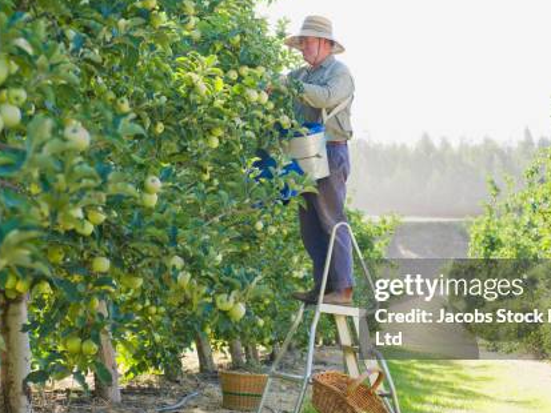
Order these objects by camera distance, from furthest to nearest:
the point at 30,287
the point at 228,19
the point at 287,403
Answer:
the point at 287,403 > the point at 228,19 > the point at 30,287

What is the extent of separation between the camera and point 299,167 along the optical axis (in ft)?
17.0

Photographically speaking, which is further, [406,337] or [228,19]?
[406,337]

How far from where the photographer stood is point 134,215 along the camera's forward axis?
9.41 feet

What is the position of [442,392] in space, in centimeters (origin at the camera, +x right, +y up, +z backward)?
(214, -239, -1024)

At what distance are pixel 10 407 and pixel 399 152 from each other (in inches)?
2542

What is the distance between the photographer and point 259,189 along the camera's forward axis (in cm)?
401

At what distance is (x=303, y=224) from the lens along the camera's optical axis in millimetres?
5860

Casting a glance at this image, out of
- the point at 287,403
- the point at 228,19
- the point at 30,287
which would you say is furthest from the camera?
the point at 287,403

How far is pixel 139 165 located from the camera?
343 centimetres

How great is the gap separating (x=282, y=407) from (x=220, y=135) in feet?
10.8

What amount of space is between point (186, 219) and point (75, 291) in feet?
1.64

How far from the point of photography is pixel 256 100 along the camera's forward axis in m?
4.73

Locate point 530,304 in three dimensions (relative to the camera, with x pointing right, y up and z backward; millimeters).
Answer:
(5478, -2108, -17152)

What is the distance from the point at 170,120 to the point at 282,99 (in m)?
1.44

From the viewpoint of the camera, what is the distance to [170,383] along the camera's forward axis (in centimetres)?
786

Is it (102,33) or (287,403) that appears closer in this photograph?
(102,33)

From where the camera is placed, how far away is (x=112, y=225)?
2.89m

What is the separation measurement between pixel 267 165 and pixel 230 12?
3.51 feet

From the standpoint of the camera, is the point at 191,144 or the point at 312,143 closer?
the point at 191,144

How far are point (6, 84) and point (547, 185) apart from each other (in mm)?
12682

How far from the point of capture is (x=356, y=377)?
225 inches

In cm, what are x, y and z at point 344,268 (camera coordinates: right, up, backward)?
(49, -44, -564)
